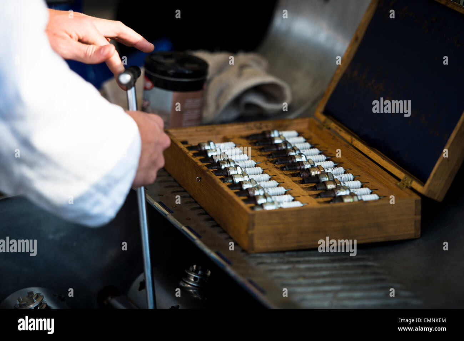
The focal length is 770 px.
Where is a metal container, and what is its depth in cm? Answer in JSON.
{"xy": [174, 87], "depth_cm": 119.0}
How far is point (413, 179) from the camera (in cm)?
96.0
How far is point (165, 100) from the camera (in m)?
1.200
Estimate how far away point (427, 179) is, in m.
0.946
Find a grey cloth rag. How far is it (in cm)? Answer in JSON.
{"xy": [241, 88], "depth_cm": 130.3}
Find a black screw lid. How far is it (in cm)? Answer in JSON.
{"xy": [176, 65], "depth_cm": 119.5}
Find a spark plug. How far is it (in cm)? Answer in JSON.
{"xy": [346, 192], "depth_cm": 93.9}
